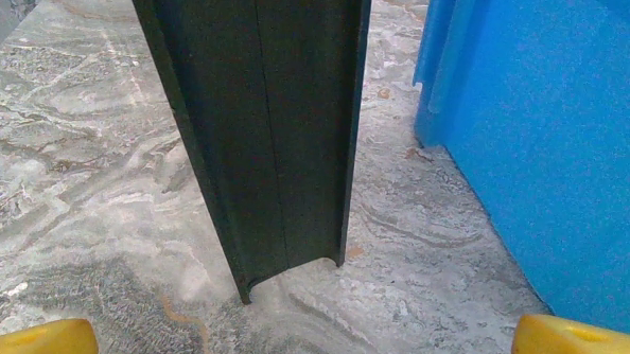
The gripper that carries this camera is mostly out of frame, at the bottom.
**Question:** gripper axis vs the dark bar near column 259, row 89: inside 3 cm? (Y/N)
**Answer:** N

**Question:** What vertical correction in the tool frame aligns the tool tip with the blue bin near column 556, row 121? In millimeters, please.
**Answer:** 35 mm up

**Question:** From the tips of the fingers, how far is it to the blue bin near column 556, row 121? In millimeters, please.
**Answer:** Approx. 99 mm

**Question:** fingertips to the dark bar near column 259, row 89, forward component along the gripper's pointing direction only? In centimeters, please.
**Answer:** Approx. 2.3 cm

